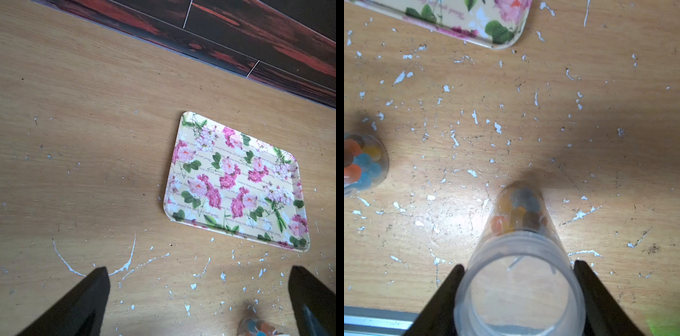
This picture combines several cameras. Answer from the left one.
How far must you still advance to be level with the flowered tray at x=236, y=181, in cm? about 25.8 centimeters
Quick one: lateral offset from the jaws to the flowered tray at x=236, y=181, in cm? right by 8.1 centimeters
